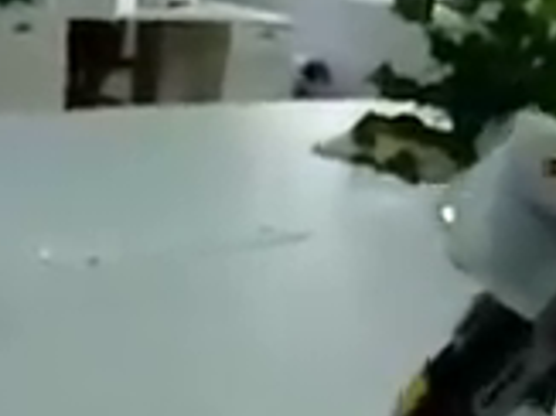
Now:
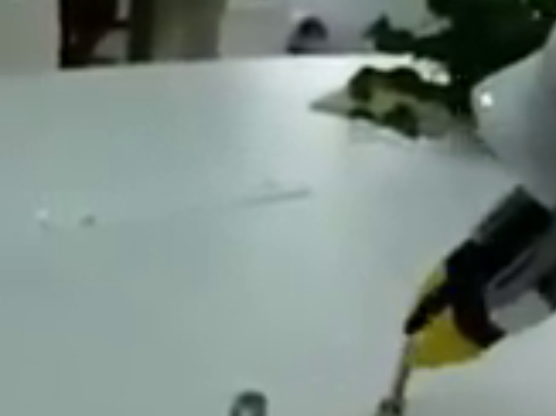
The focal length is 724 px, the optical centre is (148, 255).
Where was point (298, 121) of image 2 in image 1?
[301, 165]
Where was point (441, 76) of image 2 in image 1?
[444, 123]
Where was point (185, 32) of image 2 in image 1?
[190, 73]
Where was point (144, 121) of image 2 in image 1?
[149, 162]
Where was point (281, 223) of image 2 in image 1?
[282, 267]
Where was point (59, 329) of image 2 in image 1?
[61, 368]
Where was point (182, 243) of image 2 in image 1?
[184, 286]
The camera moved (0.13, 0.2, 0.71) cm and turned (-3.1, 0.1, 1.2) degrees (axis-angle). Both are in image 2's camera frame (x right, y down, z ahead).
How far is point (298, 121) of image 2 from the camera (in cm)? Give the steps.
Match in image 1: (301, 165)
Lens distortion: small
Without the rotation = (301, 165) rotated by (3.1, -0.1, -1.2) degrees = (299, 122)
Disparity in x = 299 − 298 = 1 px, too small to triangulate
Depth ≈ 101.3 cm
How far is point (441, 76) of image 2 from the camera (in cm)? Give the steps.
Match in image 1: (444, 123)
Lens distortion: too large to triangulate
Depth ≈ 94.3 cm
